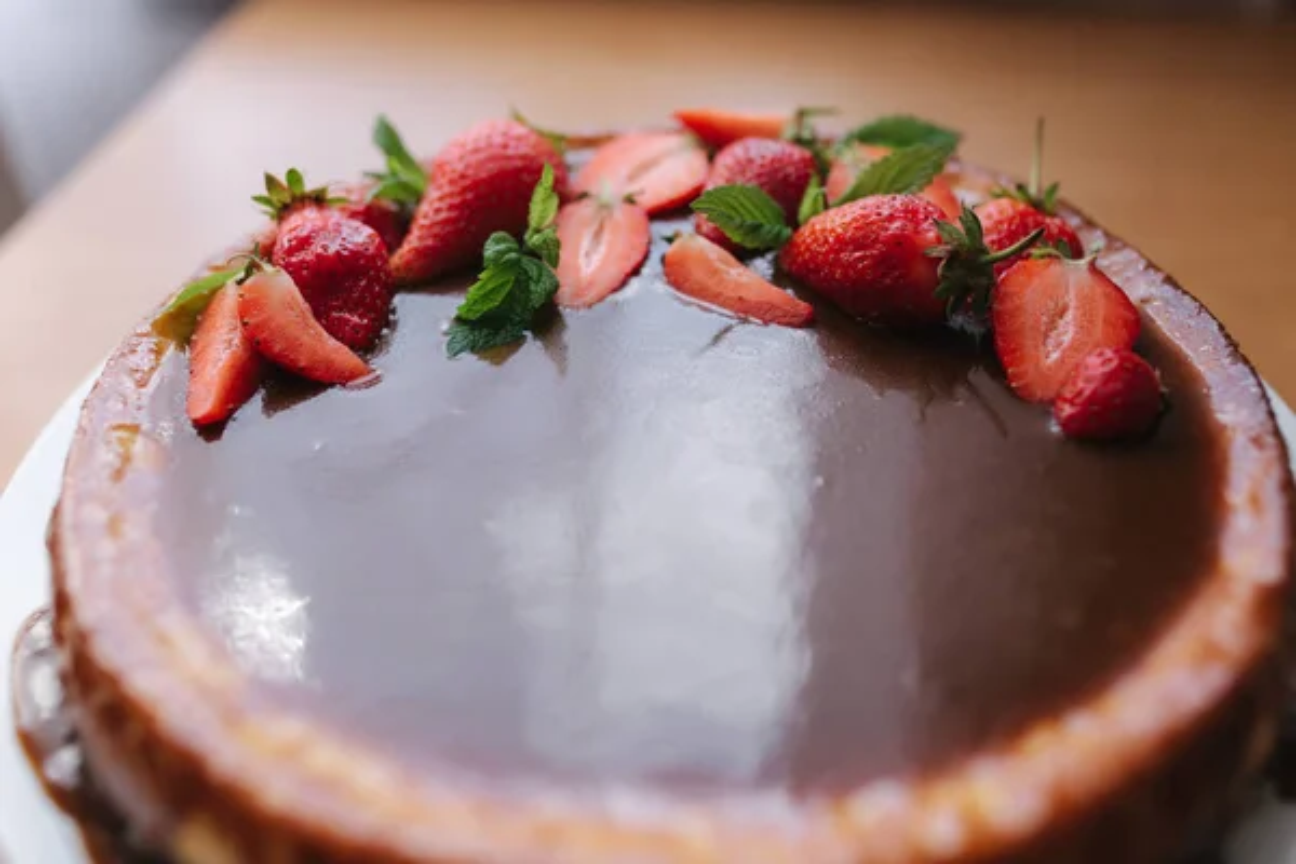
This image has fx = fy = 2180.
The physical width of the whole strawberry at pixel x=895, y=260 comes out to 2.4 centimeters.
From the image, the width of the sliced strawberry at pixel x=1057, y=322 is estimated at 2.5 centimeters.
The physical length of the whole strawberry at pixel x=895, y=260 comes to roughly 4.8 centimeters.
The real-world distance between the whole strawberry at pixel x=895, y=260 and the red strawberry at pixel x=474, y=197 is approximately 8.5 centimeters.
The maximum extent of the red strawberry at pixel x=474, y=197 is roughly 4.0 centimeters.
